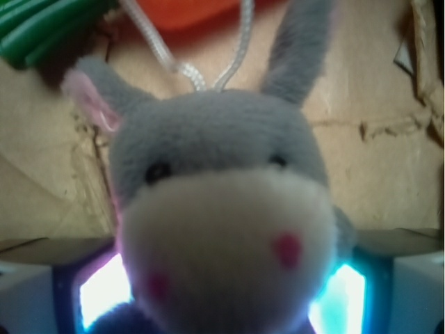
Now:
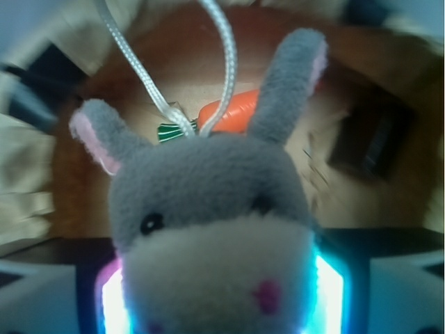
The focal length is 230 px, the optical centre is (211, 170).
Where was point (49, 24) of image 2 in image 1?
out of view
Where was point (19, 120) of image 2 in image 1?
out of view
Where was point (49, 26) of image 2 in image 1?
out of view
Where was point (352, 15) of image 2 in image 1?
out of view
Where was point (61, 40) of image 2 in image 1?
out of view
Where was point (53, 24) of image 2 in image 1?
out of view
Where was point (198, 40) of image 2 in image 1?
out of view
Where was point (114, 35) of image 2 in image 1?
out of view
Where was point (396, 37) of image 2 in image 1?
out of view
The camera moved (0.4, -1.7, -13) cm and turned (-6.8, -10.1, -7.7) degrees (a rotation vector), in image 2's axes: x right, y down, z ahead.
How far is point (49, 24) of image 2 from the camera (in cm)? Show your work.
Same point in image 1: out of view, so can't triangulate
Depth: about 9.0 cm
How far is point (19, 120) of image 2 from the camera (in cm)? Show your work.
Same point in image 1: out of view, so can't triangulate
Depth: about 9.5 cm
